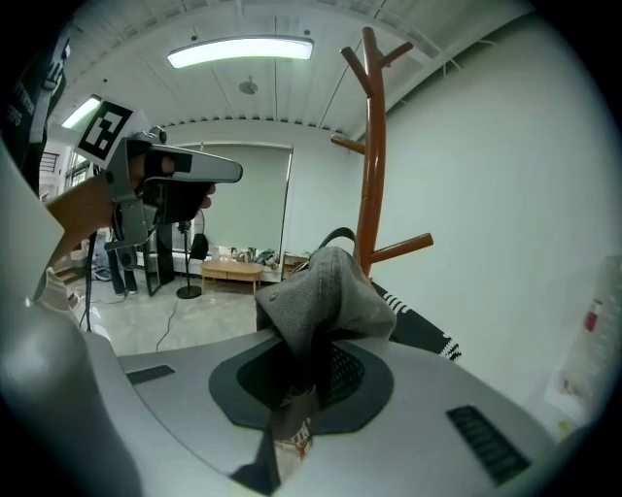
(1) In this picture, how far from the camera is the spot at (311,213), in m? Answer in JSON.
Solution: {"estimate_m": 2.495}
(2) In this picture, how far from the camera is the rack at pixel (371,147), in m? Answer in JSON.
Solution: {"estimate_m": 0.179}
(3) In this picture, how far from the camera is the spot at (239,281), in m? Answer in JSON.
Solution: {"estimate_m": 2.466}
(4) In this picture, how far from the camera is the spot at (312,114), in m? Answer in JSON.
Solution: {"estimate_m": 1.756}
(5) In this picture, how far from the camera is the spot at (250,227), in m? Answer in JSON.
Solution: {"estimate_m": 2.495}
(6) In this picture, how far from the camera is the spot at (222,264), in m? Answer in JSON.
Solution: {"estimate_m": 2.122}
